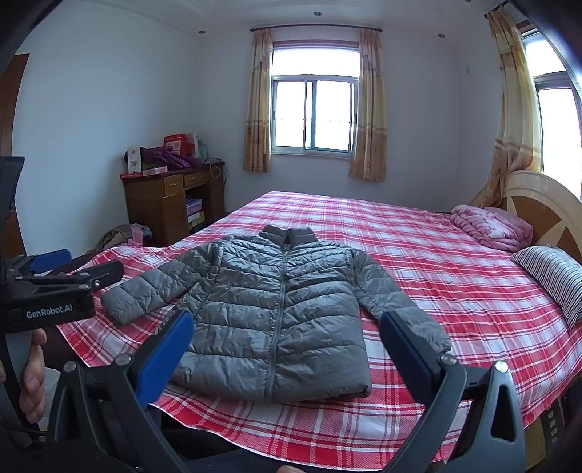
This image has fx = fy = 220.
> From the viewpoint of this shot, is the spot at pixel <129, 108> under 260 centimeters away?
Yes.
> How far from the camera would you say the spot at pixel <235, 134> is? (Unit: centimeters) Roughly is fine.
Approx. 235 centimeters.
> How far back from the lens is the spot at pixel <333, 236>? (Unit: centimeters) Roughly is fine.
Approx. 88 centimeters.
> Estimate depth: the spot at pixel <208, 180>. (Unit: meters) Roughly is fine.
Approx. 2.24 meters.
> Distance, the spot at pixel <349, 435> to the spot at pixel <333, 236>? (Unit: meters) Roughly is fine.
Approx. 0.74 meters.
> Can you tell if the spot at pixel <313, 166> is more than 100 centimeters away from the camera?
Yes.
